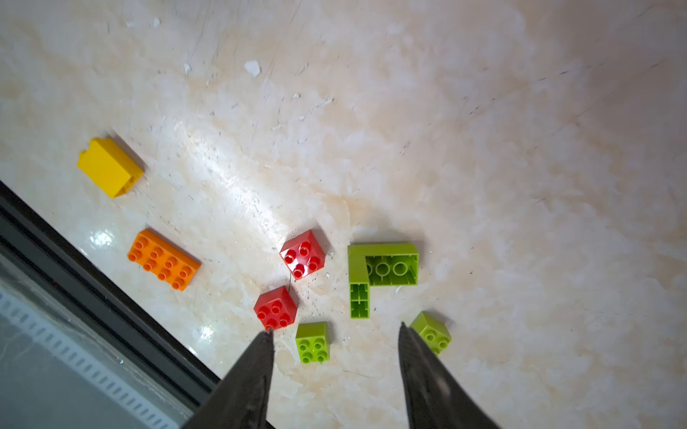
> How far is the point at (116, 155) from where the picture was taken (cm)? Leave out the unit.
21
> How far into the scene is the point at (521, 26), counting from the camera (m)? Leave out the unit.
0.18
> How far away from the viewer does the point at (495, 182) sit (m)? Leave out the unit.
0.22
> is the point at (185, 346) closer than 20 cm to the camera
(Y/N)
N
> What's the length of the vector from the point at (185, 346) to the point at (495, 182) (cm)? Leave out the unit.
37
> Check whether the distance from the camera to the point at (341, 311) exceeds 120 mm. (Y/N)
Y
